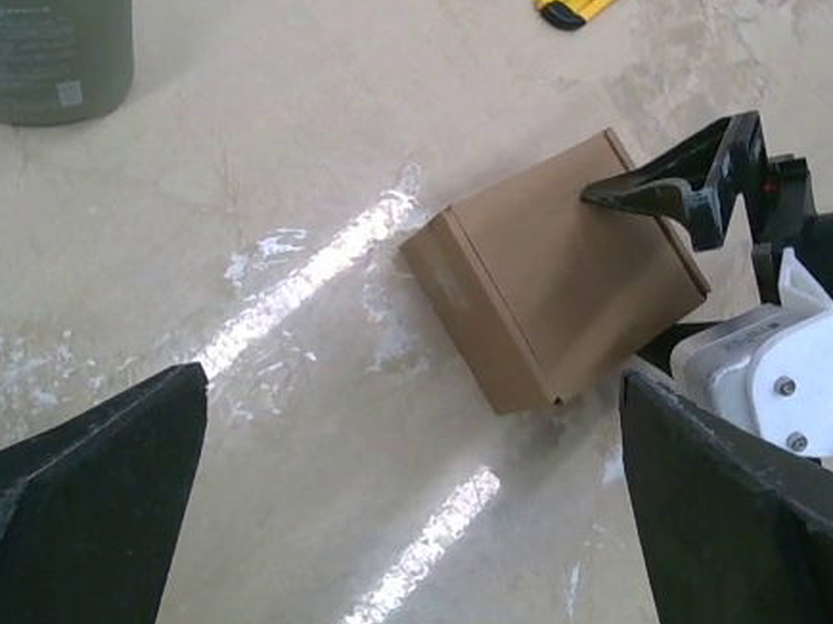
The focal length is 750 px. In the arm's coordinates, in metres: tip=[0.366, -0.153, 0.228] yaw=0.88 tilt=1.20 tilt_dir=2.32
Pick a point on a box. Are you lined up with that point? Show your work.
Box: at (546, 284)
Spot straight below the gripper: (276, 462)
Gap right in the image ≈ 0.111 m
Gap up in the image ≈ 0.079 m
Image right, in the arm's axes = (cos(yaw), sin(yaw)) = (cos(0.88), sin(0.88)) = (0.637, 0.771)
Image up, in the arm's axes = (-sin(yaw), cos(yaw)) = (-0.771, 0.637)
Move = gap right × image right + gap up × image up = 0.111 × (0.637, 0.771) + 0.079 × (-0.771, 0.637) = (0.010, 0.136) m
New position = tip + move = (0.366, -0.153) + (0.010, 0.136) = (0.376, -0.017) m
Length of the move = √(0.010² + 0.136²) = 0.136 m
Lined up (within 0.02 m)? 0.136 ≥ 0.02, so no
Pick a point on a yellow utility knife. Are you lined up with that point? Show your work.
Yellow utility knife: at (567, 6)
Spot straight below the gripper: (276, 462)
Gap right in the image ≈ 0.159 m
Gap up in the image ≈ 0.280 m
Image right, in the arm's axes = (cos(yaw), sin(yaw)) = (cos(0.88), sin(0.88)) = (0.637, 0.771)
Image up, in the arm's axes = (-sin(yaw), cos(yaw)) = (-0.771, 0.637)
Move = gap right × image right + gap up × image up = 0.159 × (0.637, 0.771) + 0.280 × (-0.771, 0.637) = (-0.115, 0.301) m
New position = tip + move = (0.366, -0.153) + (-0.115, 0.301) = (0.251, 0.148) m
Length of the move = √((-0.115)² + 0.301²) = 0.322 m
Lined up (within 0.02 m)? 0.322 ≥ 0.02, so no
